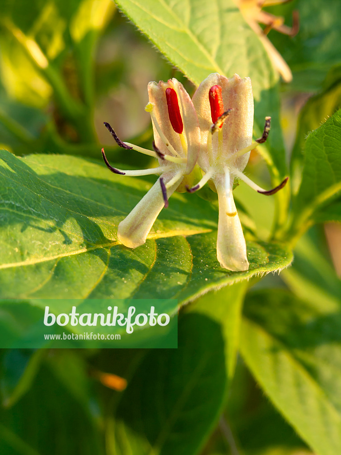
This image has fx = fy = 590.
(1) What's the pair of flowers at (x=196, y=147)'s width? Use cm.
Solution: Approximately 1.7 cm.
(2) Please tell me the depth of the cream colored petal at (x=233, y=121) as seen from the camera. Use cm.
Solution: Approximately 5.6 cm.
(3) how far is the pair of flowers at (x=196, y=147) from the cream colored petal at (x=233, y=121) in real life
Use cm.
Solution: Approximately 0.5 cm.
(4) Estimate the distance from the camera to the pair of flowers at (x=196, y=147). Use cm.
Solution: Approximately 5.5 cm.
